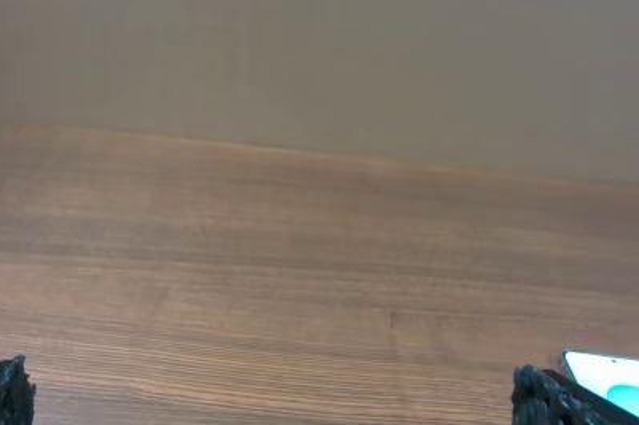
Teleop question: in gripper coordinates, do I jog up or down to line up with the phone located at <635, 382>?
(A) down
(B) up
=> (A) down
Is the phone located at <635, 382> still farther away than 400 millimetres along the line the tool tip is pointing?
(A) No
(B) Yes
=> (A) No
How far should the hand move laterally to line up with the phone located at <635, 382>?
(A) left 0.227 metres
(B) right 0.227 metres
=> (B) right 0.227 metres
